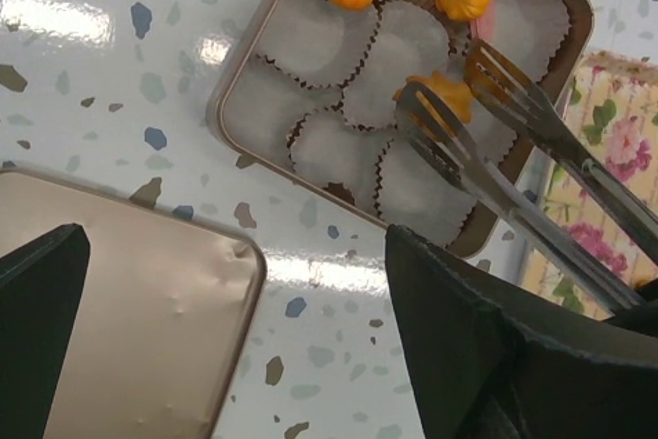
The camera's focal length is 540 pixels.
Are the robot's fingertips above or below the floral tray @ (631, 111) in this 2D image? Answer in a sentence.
The robot's fingertips appear below the floral tray @ (631, 111) in the 2D image.
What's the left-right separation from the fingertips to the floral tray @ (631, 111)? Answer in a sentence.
The off-center distance of the floral tray from the gripper centerline is 287 millimetres to the right.
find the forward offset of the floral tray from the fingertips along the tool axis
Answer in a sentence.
The remaining forward travel before the fingers are even with the floral tray is 205 millimetres.
